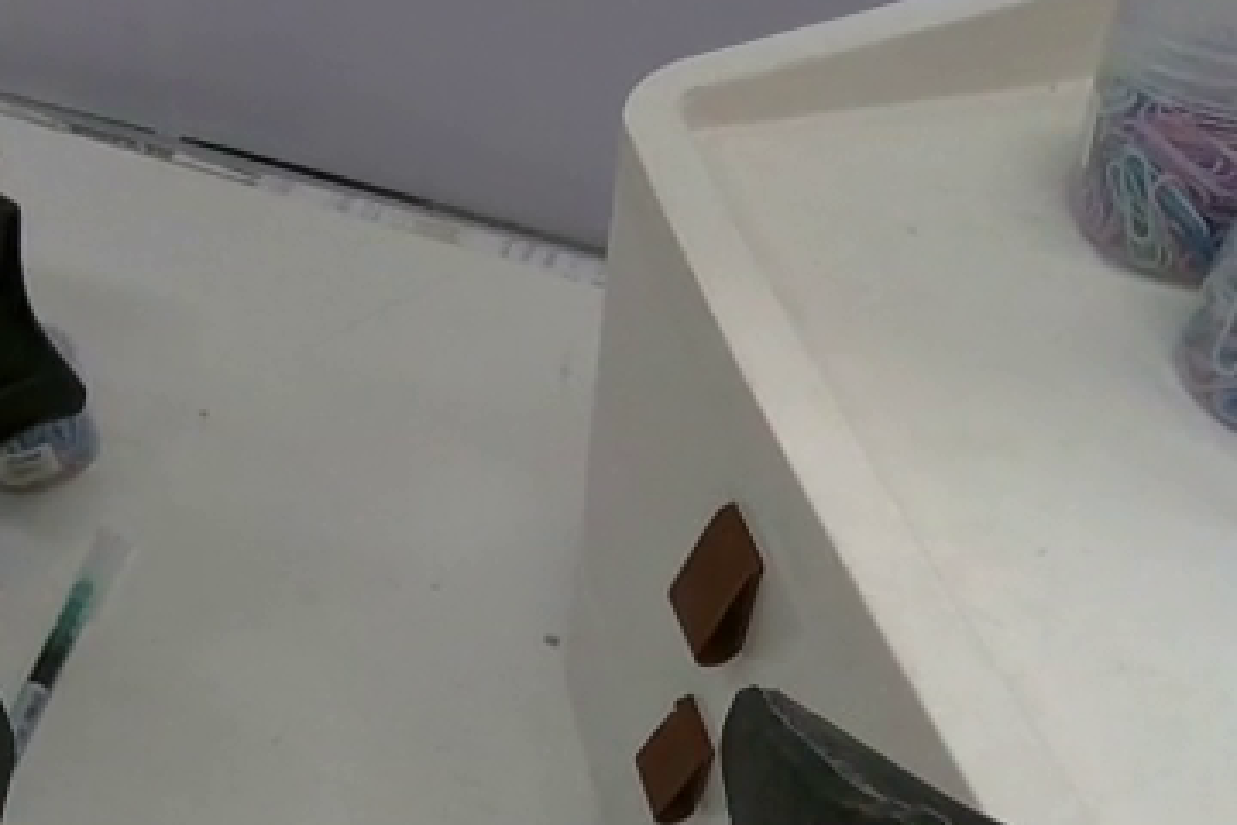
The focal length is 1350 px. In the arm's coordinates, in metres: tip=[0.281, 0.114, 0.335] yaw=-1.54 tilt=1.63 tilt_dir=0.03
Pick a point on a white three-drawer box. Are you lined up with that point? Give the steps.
White three-drawer box: at (939, 407)
Where the gripper would land if lowered vertically: below the picture
Gap right in the picture ≈ 0.115 m
Gap up in the picture ≈ 0.135 m
Picture right, in the arm's axes = (cos(yaw), sin(yaw)) = (cos(-1.54), sin(-1.54)) = (0.031, -1.000)
Picture up, in the arm's axes = (-sin(yaw), cos(yaw)) = (1.000, 0.031)
Move = gap right × picture right + gap up × picture up = 0.115 × (0.031, -1.000) + 0.135 × (1.000, 0.031) = (0.139, -0.111) m
Target = tip + move = (0.281, 0.114) + (0.139, -0.111) = (0.420, 0.003) m
Distance to move = √(0.139² + (-0.111)²) = 0.178 m
Lined up (within 0.02 m)? 0.178 ≥ 0.02, so no
